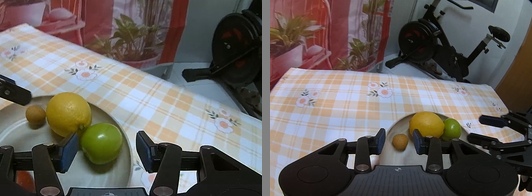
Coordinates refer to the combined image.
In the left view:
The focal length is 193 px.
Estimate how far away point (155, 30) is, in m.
0.82
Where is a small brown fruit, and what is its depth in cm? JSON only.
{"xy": [35, 113], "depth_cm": 24.7}
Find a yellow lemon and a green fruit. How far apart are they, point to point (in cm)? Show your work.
Yellow lemon: at (69, 114), depth: about 21.4 cm
Green fruit: at (102, 143), depth: about 19.7 cm
Offset in the image plane: about 4.8 cm
Depth offset = 21.4 - 19.7 = 1.7 cm
Straight-line distance = sqrt(offset in the image plane^2 + depth offset^2) = sqrt(4.8^2 + 1.7^2) = 5.1 cm
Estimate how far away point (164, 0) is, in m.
0.74
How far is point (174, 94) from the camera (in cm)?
33.6
